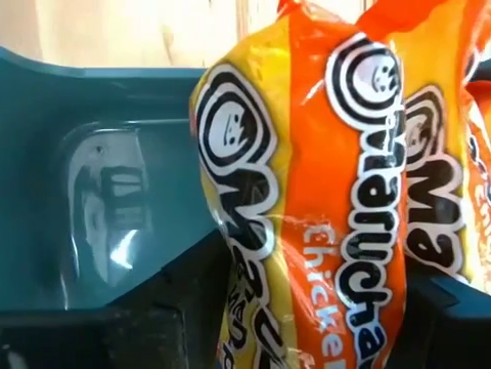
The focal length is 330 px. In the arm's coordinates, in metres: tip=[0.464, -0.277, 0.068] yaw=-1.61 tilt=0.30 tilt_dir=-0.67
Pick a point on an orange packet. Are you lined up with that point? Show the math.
Orange packet: at (438, 31)
Where the gripper would land: (294, 241)
Error right in the image ≈ 0.024 m
Error up in the image ≈ 0.057 m
Image right, in the arm's axes = (cos(yaw), sin(yaw)) = (cos(-1.61), sin(-1.61)) = (-0.039, -0.999)
Image up, in the arm's axes = (-sin(yaw), cos(yaw)) = (0.999, -0.039)
Move = error right × image right + error up × image up = 0.024 × (-0.039, -0.999) + 0.057 × (0.999, -0.039) = (0.056, -0.026) m
New position = tip + move = (0.464, -0.277) + (0.056, -0.026) = (0.520, -0.303) m
Length of the move = √(0.056² + (-0.026)²) = 0.062 m
Lined up (within 0.02 m)? 0.062 ≥ 0.02, so no
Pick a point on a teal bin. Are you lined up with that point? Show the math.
Teal bin: at (68, 210)
Where the gripper would land: (294, 241)
Error right in the image ≈ -0.092 m
Error up in the image ≈ 0.000 m
Image right, in the arm's axes = (cos(yaw), sin(yaw)) = (cos(-1.61), sin(-1.61)) = (-0.039, -0.999)
Image up, in the arm's axes = (-sin(yaw), cos(yaw)) = (0.999, -0.039)
Move = error right × image right + error up × image up = -0.092 × (-0.039, -0.999) + 0.000 × (0.999, -0.039) = (0.004, 0.092) m
New position = tip + move = (0.464, -0.277) + (0.004, 0.092) = (0.468, -0.185) m
Length of the move = √(0.004² + 0.092²) = 0.092 m
Lined up (within 0.02 m)? 0.092 ≥ 0.02, so no
